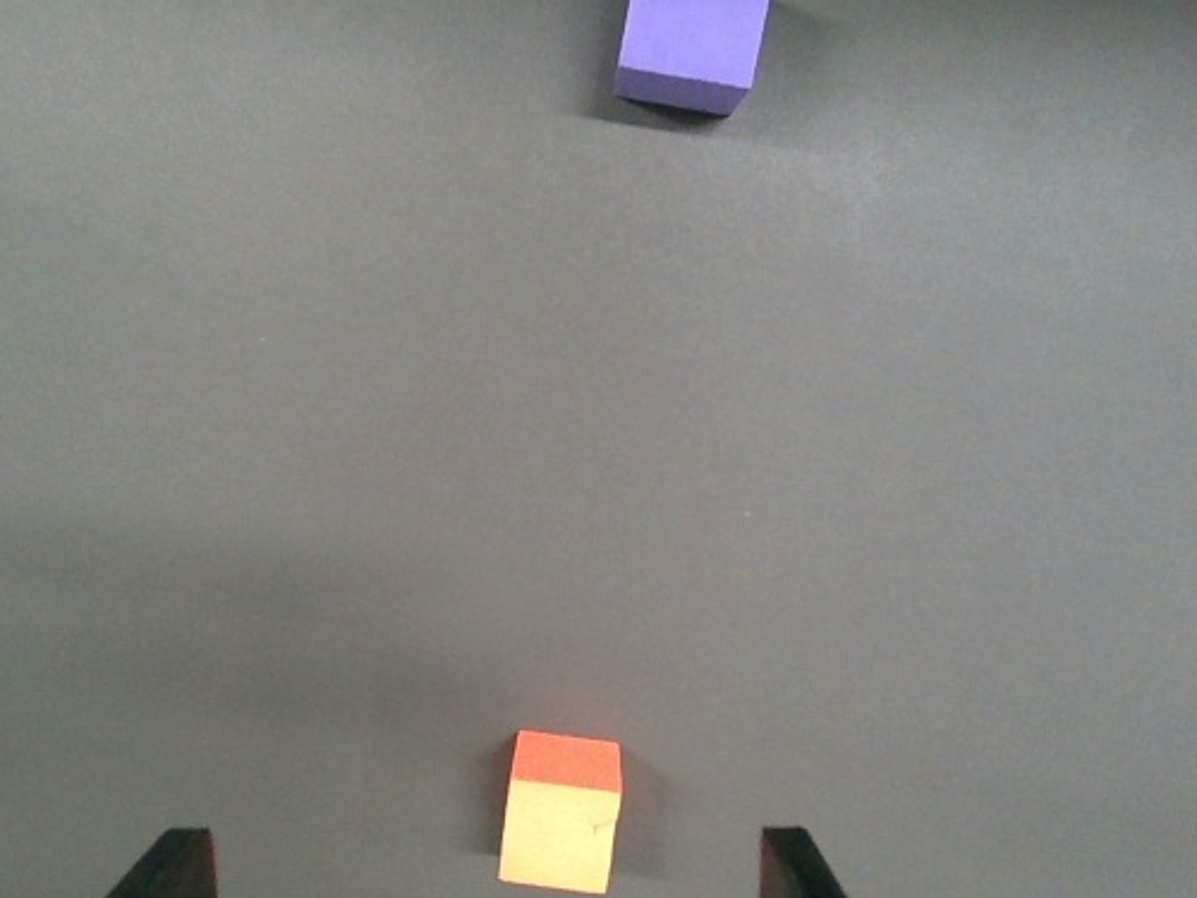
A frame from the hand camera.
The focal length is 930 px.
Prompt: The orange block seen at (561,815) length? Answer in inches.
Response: 3.3 inches.

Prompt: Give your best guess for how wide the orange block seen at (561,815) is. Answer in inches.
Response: 2.4 inches.

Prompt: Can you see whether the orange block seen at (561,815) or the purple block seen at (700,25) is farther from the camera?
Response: The orange block.

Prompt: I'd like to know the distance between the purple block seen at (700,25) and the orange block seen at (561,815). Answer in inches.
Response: 15.4 inches.

